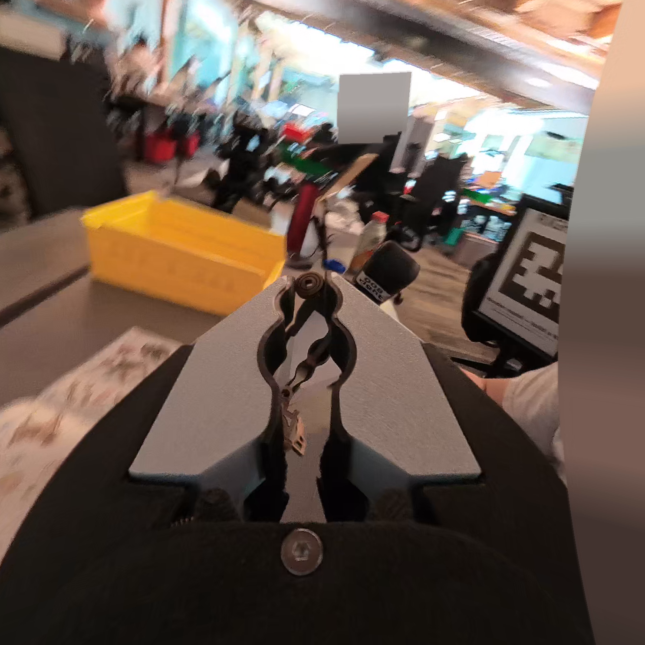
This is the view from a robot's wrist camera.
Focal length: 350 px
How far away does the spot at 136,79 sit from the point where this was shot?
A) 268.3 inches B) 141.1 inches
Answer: B) 141.1 inches
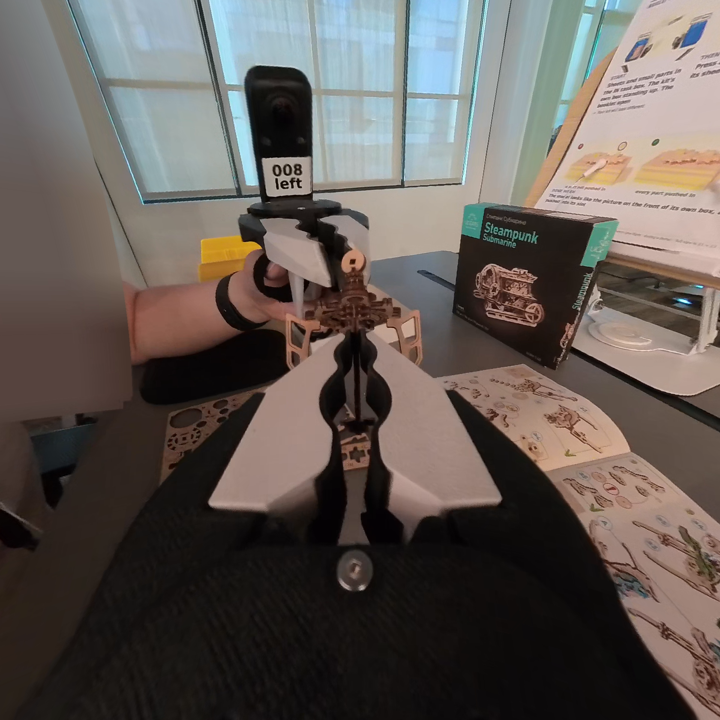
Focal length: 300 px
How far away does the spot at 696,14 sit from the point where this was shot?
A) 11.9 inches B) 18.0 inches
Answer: A) 11.9 inches
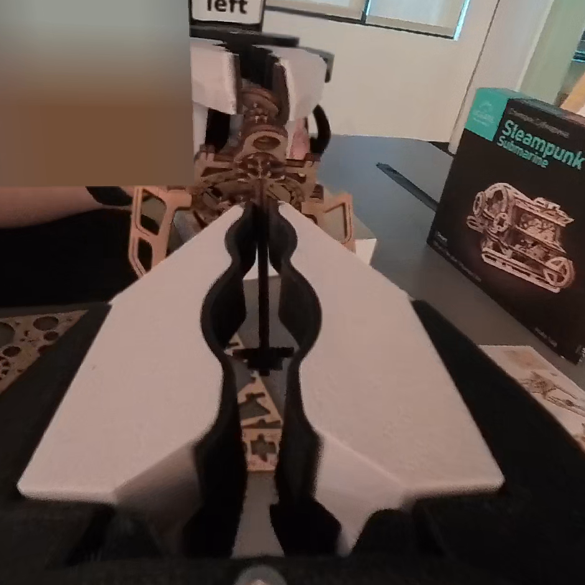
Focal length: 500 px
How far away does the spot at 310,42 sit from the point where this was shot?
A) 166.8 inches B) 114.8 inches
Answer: B) 114.8 inches
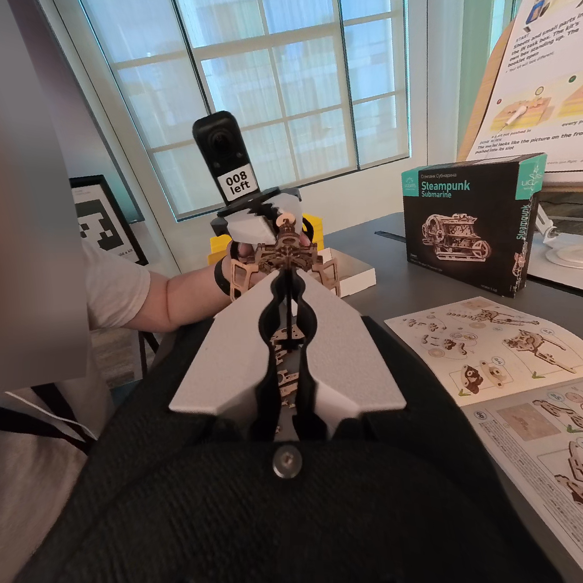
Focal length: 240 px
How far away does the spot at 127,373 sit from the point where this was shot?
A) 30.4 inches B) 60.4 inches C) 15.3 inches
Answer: B) 60.4 inches
